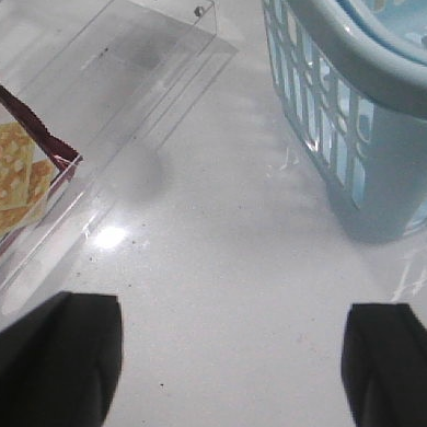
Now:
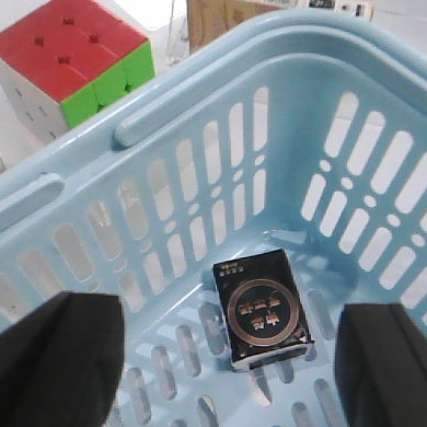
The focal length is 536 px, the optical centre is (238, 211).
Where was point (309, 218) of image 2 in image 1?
out of view
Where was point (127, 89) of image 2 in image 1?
out of view
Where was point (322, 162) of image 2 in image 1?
out of view
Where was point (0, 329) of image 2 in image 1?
out of view
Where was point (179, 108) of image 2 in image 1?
out of view
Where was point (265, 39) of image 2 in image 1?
out of view
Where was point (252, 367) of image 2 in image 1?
out of view
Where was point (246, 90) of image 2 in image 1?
out of view
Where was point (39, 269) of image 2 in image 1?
out of view
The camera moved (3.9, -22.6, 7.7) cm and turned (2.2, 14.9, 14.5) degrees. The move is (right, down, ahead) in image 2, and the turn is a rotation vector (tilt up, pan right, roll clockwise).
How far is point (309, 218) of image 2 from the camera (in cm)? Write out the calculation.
In image 1: out of view, so can't triangulate
Estimated depth ≈ 40.6 cm
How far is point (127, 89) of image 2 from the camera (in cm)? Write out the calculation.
In image 1: out of view, so can't triangulate
Estimated depth ≈ 43.1 cm
